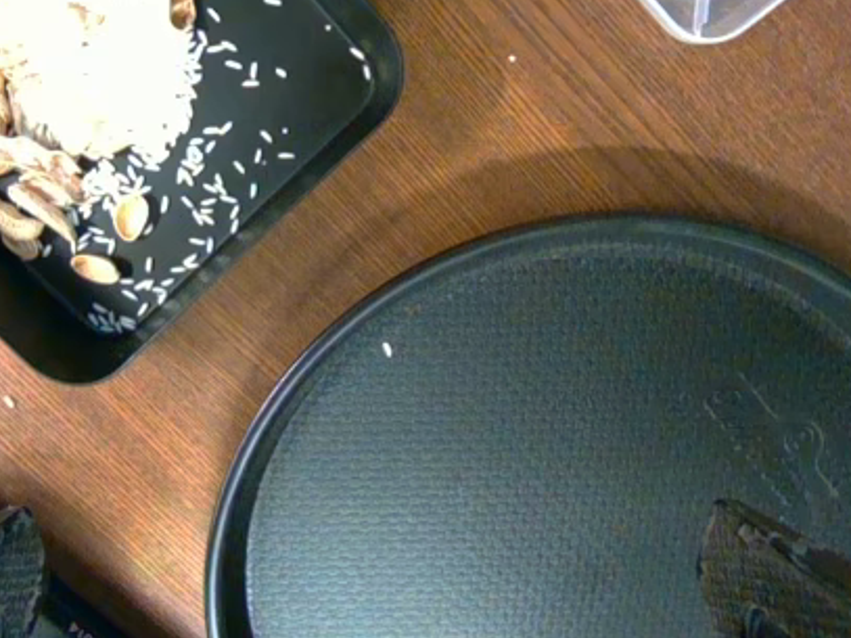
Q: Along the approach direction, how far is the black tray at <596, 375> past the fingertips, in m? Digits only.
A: 0.196
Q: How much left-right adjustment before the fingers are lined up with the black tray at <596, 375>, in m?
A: 0.101 to the right
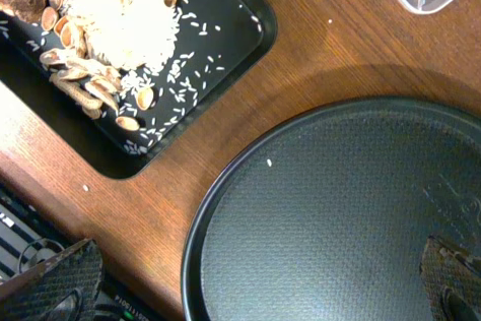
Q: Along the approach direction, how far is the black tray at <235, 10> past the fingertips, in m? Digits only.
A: 0.229
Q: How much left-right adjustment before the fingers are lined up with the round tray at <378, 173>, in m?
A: 0.107 to the right
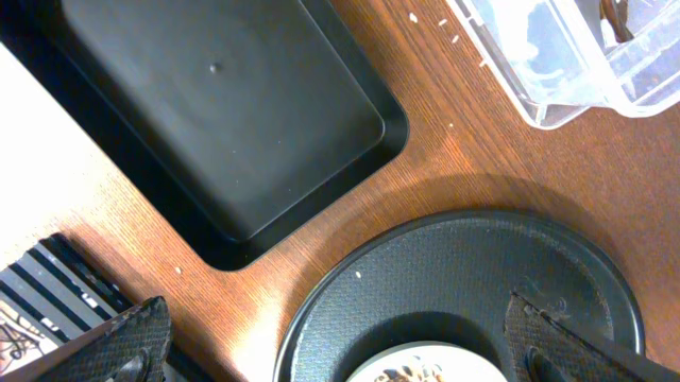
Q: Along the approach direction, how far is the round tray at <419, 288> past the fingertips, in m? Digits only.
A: 0.182
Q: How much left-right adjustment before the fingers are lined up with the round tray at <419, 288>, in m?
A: 0.074 to the right
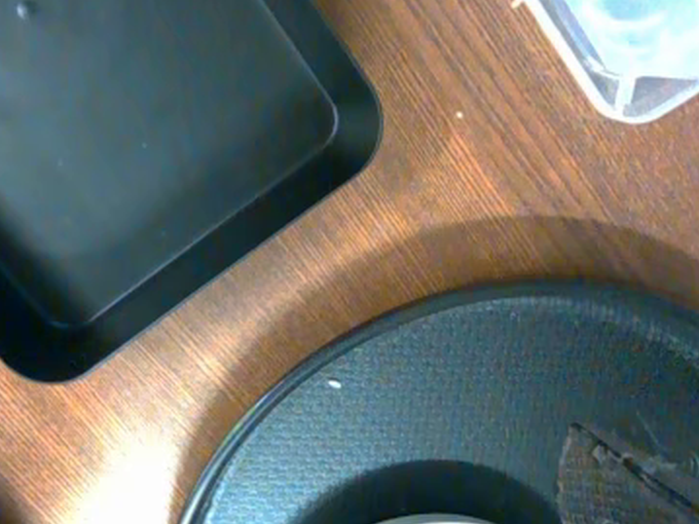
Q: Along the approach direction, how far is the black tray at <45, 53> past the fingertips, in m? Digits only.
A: 0.214
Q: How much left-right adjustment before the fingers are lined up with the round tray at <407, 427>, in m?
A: 0.078 to the right
